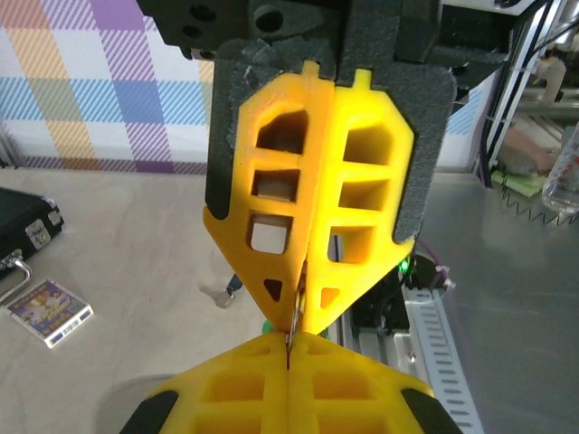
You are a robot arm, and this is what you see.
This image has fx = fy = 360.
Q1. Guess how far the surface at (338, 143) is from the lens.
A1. 3.1 inches

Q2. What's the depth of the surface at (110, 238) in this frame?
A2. 22.3 inches

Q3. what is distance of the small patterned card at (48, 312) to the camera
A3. 16.9 inches

